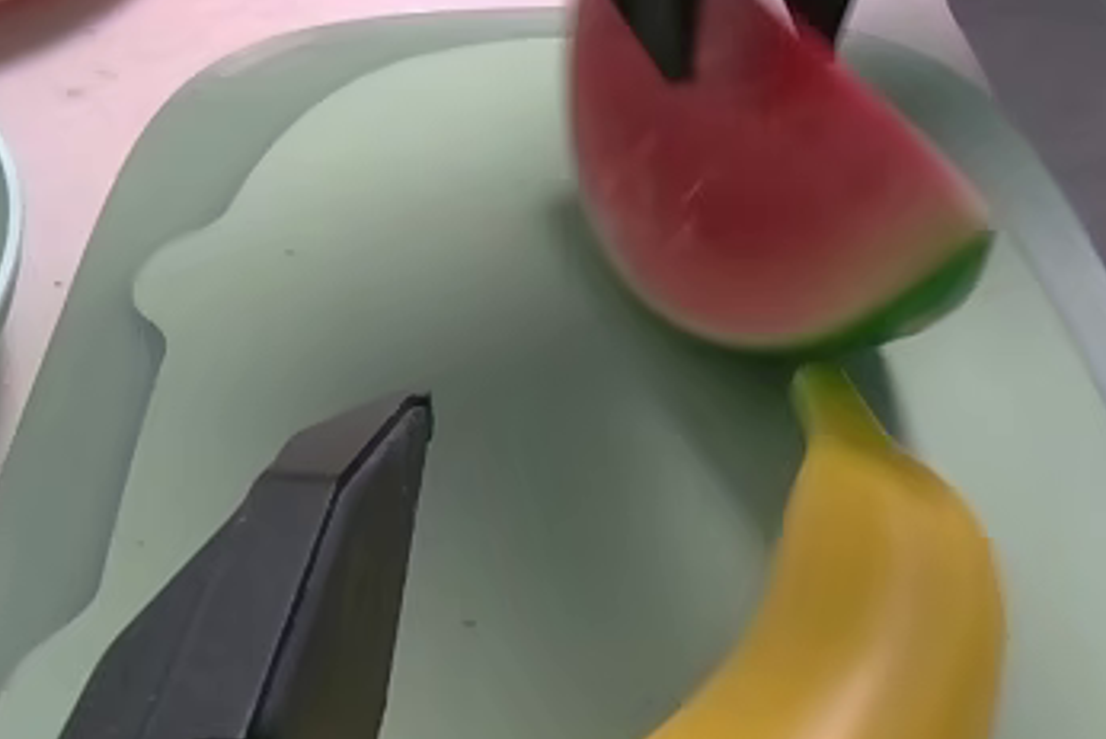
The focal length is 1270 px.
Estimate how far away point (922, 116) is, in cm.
34.1
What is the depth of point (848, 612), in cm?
17.6
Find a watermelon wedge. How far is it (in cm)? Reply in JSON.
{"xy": [768, 206], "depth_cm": 22.7}
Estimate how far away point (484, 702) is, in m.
0.20
